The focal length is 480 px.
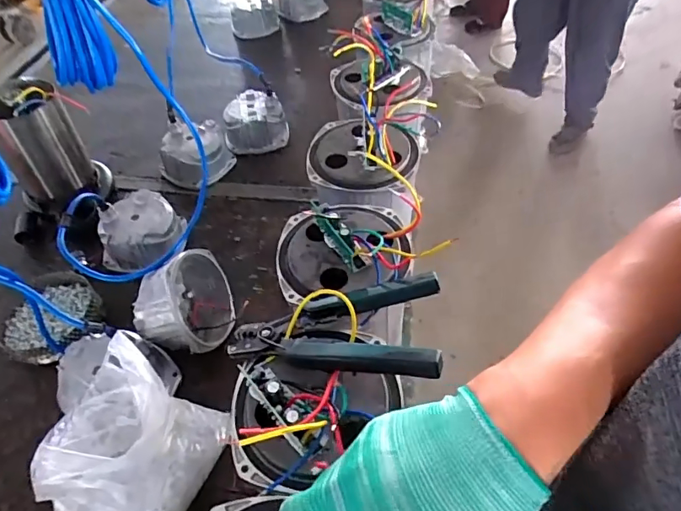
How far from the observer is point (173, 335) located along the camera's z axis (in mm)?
600

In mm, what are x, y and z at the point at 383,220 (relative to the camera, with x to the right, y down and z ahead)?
(44, -37, 500)

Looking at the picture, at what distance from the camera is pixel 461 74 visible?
2.49 m

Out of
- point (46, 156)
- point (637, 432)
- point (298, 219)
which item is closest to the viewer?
point (637, 432)

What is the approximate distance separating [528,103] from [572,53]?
692 mm

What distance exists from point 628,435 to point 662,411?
0.03 meters

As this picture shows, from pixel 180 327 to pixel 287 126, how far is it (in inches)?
20.79

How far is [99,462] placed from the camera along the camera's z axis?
43.4 cm

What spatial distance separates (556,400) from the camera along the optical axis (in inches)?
10.00

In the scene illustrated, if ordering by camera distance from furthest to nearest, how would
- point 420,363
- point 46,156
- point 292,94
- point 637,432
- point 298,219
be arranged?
point 292,94 > point 46,156 > point 298,219 > point 420,363 > point 637,432

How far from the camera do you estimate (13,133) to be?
75.4cm

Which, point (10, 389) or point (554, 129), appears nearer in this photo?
point (10, 389)

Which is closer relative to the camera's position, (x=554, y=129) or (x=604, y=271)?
(x=604, y=271)

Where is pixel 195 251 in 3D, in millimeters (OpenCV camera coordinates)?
(-201, -5, 653)

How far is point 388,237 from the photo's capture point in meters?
0.48

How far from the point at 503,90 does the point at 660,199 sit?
2.922 ft

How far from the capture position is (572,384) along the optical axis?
260 mm

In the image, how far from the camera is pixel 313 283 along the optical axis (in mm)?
450

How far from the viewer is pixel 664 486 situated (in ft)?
0.72

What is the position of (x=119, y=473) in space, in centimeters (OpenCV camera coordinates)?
(-20.1, 19.8, 42.9)

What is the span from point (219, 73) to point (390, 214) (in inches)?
35.48

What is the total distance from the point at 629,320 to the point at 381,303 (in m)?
0.19
